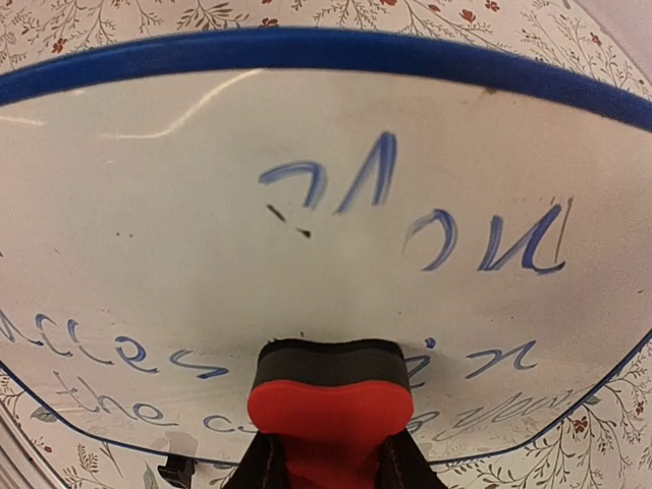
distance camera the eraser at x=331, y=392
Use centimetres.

The depth is 6.9 centimetres.

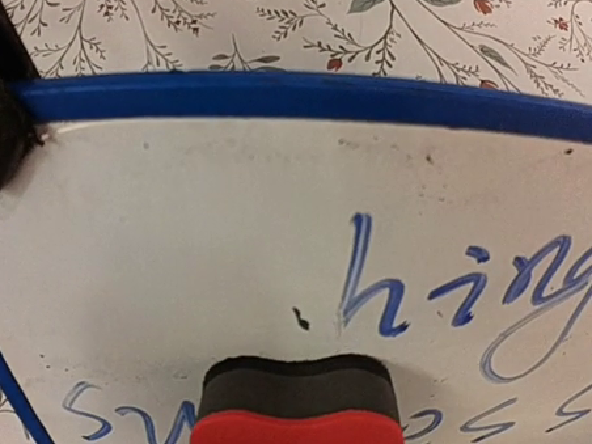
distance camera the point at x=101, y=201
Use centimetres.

The depth is 6.2 centimetres.

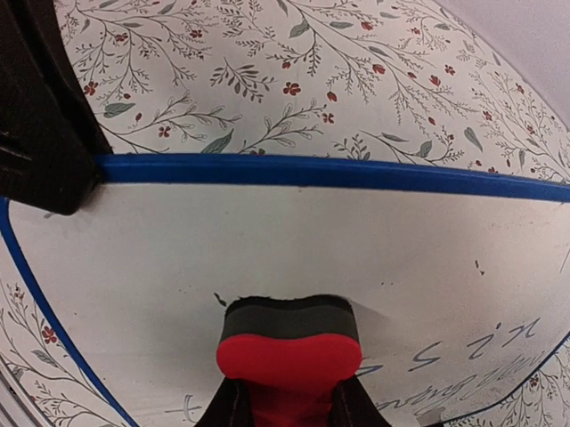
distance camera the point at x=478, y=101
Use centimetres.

The depth is 30.7 centimetres.

